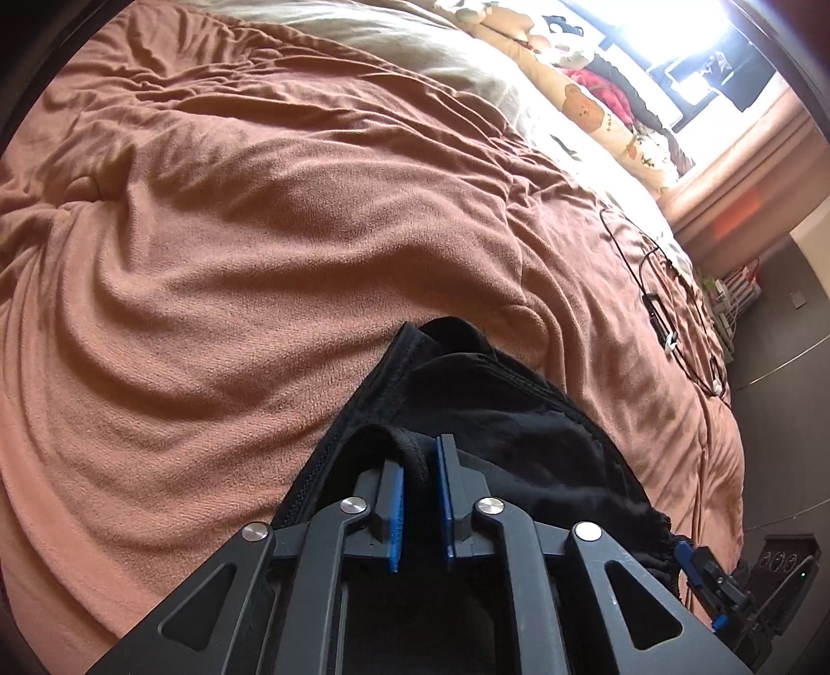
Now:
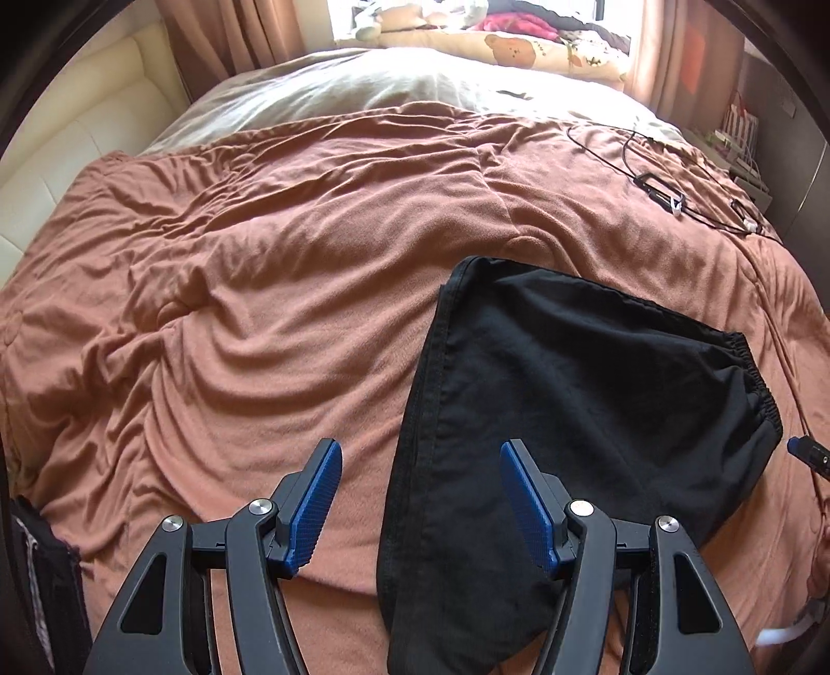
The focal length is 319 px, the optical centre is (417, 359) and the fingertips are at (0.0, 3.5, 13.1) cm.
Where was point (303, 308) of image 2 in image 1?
[214, 264]
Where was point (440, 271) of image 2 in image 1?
[411, 302]
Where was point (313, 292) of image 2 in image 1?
[237, 248]
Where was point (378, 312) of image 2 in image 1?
[307, 320]
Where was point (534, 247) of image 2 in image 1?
[534, 327]
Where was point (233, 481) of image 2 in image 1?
[55, 471]
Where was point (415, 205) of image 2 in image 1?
[421, 200]
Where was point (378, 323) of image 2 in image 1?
[300, 339]
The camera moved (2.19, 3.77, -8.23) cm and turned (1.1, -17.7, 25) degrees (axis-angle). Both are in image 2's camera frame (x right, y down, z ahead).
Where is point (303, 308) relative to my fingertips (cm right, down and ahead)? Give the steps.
Match in image 1: (214, 264)
Lens distortion: too large to triangulate
Estimated depth: about 26.8 cm
Right of the camera: about -10.1 cm
Down from the camera: about -4.5 cm
From the fingertips = (right, down, depth) - fingertips = (-10.1, -4.5, 26.8) - (0.0, 3.5, 13.1) = (-10.1, -8.0, 13.7) cm
Between the fingers? no
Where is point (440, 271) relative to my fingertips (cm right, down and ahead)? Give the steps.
Match in image 1: (411, 302)
Lens distortion: small
Corrected for the turn = (411, 302) rotated by (-1.1, 17.7, -25) degrees = (485, 293)
Disparity in x = 485 - 440 = 45 px
Pixels from centre = 485 - 417 = 68 px
Depth = (focal length * move right - pixels from centre * move ahead) / disparity = (319 * 2.19 - 68 * (-8.23)) / 45 = (698.61 - (-559.64)) / 45 = 1258.25 / 45 = 28.0 cm
Right of the camera: about 2.1 cm
Down from the camera: about -7.9 cm
From the fingertips = (right, down, depth) - fingertips = (2.1, -7.9, 28.0) - (0.0, 3.5, 13.1) = (2.1, -11.4, 14.9) cm
Between the fingers? no
